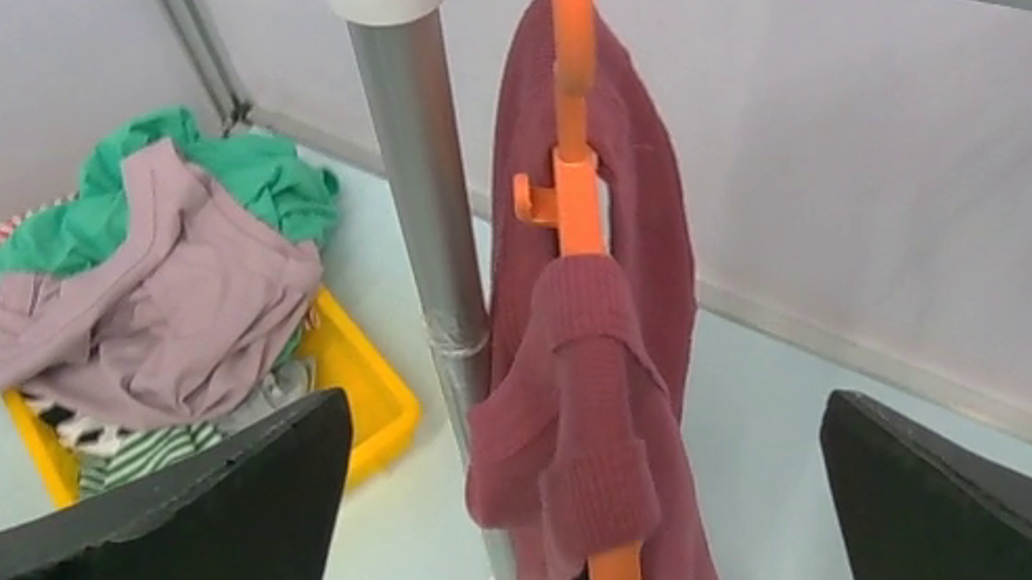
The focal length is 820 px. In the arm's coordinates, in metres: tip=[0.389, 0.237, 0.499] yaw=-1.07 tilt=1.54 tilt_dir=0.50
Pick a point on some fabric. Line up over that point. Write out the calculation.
Fabric: at (578, 463)
Going straight down, the gripper lands at: (588, 474)
Error right in the picture ≈ -0.002 m
Error up in the picture ≈ 0.002 m
Picture right, in the arm's axes = (cos(yaw), sin(yaw)) = (cos(-1.07), sin(-1.07)) = (0.480, -0.877)
Picture up, in the arm's axes = (-sin(yaw), cos(yaw)) = (0.877, 0.480)
Move = error right × picture right + error up × picture up = -0.002 × (0.480, -0.877) + 0.002 × (0.877, 0.480) = (0.001, 0.003) m
New position = tip + move = (0.389, 0.237) + (0.001, 0.003) = (0.390, 0.240) m
Distance to move = √(0.001² + 0.003²) = 0.003 m
Lined up to begin with (within 0.02 m)? 0.003 < 0.02, so yes
